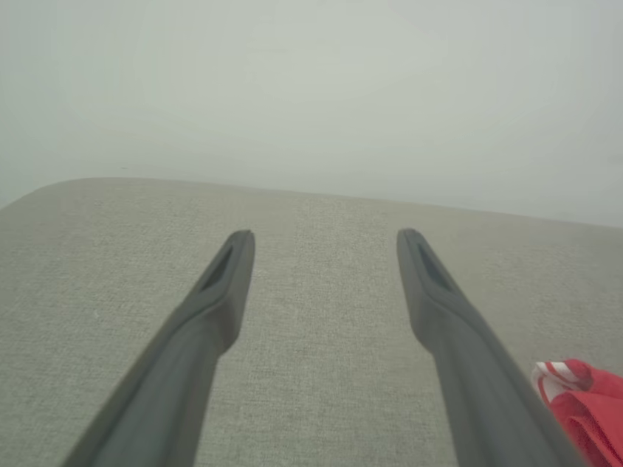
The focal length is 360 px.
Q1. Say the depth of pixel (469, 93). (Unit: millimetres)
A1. approx. 562 mm

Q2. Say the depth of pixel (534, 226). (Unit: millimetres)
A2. approx. 450 mm

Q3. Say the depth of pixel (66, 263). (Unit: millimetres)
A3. approx. 326 mm

